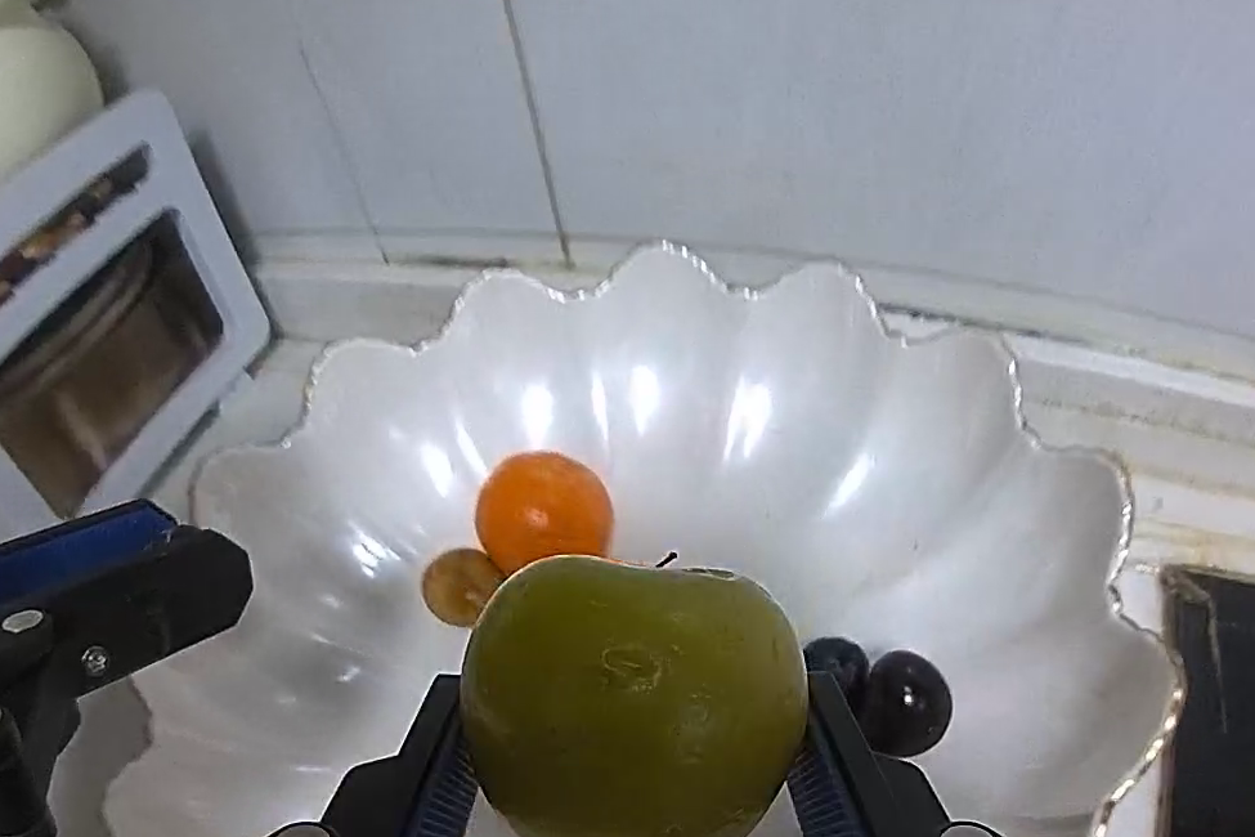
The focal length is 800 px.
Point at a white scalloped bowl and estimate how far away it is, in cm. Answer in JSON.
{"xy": [774, 437], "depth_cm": 27.4}
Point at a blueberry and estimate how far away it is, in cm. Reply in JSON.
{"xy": [902, 710], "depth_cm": 19.3}
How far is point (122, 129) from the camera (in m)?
0.28
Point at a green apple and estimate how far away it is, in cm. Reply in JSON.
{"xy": [631, 705], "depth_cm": 9.2}
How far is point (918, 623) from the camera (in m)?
0.23
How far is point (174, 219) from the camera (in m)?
0.33
